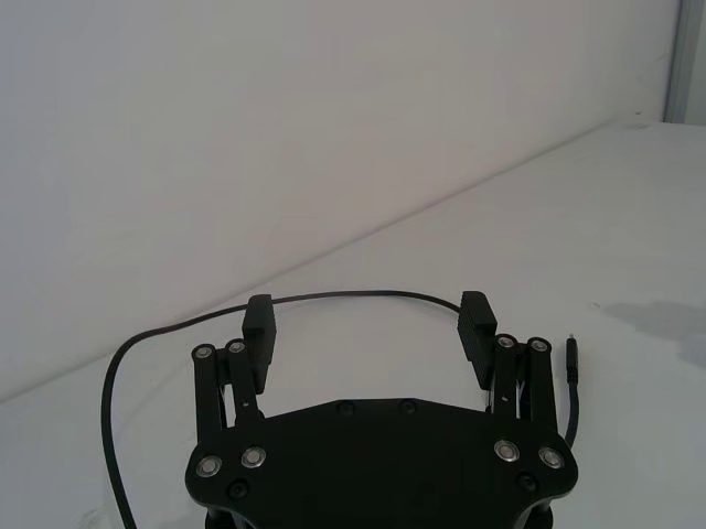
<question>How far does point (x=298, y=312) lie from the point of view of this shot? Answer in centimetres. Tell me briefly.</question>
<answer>41.3 centimeters, roughly.</answer>
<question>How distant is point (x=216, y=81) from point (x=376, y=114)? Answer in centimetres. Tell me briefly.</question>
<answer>~17.1 centimeters</answer>
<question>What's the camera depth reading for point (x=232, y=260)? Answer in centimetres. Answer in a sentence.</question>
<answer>The depth is 43.2 centimeters.</answer>
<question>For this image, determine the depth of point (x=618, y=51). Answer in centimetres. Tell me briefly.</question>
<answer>64.3 centimeters, roughly.</answer>
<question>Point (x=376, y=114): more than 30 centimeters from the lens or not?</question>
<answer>yes</answer>
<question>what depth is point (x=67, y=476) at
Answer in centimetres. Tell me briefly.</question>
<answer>Around 29.2 centimeters.</answer>
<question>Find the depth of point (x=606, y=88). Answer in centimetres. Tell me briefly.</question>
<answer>Depth: 65.8 centimeters.</answer>
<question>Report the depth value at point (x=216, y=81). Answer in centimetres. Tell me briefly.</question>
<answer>About 36.5 centimeters.</answer>
